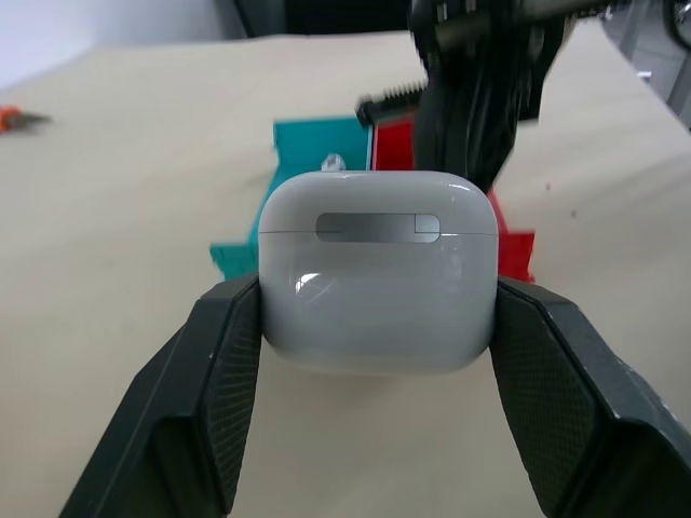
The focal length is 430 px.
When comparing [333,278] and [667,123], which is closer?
[333,278]

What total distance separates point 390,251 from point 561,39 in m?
0.125

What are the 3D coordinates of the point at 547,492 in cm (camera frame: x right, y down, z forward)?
(3.3, 3.7, 6.8)

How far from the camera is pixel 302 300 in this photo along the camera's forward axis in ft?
0.299

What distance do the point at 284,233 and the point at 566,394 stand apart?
0.060m

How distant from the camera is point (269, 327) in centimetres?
9.5

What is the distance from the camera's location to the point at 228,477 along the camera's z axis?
6.8 centimetres

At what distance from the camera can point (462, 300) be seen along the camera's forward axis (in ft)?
0.291

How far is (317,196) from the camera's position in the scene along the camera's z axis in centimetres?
9.2

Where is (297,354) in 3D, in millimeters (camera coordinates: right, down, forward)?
(-10, 20, 93)

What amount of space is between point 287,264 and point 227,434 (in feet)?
0.121

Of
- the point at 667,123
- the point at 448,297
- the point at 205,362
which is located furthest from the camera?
the point at 667,123

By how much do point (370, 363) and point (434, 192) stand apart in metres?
0.039

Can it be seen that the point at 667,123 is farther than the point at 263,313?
Yes

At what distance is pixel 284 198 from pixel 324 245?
14mm

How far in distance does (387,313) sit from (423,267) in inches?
0.49

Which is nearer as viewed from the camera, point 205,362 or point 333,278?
point 205,362

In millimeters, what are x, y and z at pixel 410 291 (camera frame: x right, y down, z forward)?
(14, 6, 89)

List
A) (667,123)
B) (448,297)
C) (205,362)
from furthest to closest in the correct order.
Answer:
(667,123)
(448,297)
(205,362)

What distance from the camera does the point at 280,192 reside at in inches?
3.72

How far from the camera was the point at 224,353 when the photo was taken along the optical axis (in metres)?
0.068

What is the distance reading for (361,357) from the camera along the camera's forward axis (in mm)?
91

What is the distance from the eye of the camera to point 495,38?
14.9 centimetres
